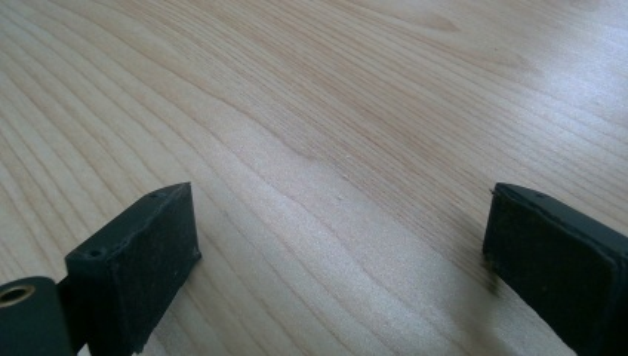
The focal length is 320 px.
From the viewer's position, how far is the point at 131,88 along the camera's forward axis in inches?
5.08

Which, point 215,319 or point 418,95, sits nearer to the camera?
point 215,319

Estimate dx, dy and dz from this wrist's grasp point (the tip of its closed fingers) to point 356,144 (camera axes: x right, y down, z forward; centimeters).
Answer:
(0.7, -1.8, 0.4)

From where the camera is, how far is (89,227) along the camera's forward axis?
10.2cm

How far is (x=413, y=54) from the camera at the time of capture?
0.14m

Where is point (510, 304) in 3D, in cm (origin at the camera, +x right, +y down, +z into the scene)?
(5.6, 3.6, 9.1)

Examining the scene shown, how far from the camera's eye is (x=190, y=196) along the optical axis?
0.08 meters

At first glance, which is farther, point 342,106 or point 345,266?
point 342,106

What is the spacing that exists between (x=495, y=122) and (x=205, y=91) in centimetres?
11.3

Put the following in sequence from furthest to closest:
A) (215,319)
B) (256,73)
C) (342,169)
(256,73)
(342,169)
(215,319)

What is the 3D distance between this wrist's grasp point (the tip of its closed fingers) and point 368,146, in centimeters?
2.1

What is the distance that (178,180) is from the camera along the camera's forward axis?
0.11 m

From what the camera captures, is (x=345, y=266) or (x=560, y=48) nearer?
(x=345, y=266)

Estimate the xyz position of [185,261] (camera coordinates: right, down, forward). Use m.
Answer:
(-0.033, 0.022, 0.084)

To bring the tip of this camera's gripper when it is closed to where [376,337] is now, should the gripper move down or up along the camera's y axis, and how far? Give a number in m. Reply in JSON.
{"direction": "down", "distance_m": 0.037}

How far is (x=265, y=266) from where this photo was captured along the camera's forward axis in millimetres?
96

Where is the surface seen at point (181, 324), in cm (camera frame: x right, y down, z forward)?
(-3.7, 4.1, 8.9)

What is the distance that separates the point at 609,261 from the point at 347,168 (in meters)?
0.07

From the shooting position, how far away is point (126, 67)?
0.441 feet

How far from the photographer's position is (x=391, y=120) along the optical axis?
0.12 meters

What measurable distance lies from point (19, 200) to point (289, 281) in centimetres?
9.4

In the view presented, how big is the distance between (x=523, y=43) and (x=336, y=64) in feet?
0.28

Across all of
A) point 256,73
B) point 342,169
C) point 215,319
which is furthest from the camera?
point 256,73

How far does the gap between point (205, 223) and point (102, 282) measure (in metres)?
0.05

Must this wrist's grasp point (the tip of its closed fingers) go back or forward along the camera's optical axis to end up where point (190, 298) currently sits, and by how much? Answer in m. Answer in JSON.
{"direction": "back", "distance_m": 0.020}

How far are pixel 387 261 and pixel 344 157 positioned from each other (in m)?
0.04

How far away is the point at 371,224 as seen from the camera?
10.2cm
